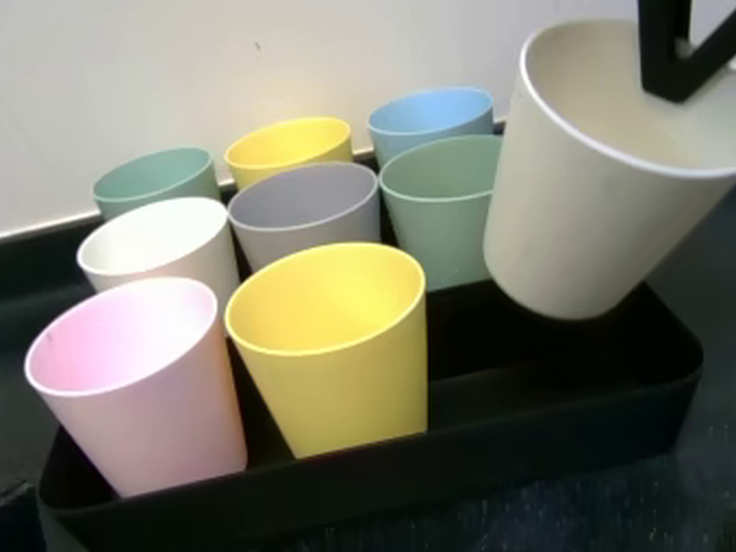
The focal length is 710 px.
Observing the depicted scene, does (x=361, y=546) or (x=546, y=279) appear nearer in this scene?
(x=546, y=279)

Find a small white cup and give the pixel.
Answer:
(161,251)

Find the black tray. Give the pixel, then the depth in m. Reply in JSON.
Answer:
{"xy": [528, 435], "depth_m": 0.264}

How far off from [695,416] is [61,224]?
434 mm

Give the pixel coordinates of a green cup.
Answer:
(155,183)

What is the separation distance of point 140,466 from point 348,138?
25.4 cm

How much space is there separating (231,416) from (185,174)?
239 millimetres

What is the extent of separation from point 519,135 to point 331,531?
6.71 inches

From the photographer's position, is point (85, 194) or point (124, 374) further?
point (85, 194)

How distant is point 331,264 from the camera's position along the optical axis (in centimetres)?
29.8

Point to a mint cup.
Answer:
(441, 194)

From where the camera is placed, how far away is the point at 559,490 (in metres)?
0.280

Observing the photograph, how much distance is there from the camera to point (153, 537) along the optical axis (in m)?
0.269

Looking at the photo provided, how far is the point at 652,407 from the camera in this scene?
265 mm

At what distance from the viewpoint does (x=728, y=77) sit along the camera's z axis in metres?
0.231

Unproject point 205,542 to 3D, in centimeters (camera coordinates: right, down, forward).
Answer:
(-6.6, 10.7, 27.6)

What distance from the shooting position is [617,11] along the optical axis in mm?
495

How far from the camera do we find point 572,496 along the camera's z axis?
27.6 cm

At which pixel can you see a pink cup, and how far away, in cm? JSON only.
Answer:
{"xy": [140, 383], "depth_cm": 24.1}

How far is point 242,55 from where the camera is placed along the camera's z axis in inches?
18.91

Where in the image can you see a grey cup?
(305,211)

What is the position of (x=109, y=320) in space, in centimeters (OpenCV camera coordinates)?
(-11.0, 1.9, 29.5)

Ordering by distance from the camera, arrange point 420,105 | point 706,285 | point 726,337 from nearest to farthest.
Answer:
1. point 726,337
2. point 706,285
3. point 420,105
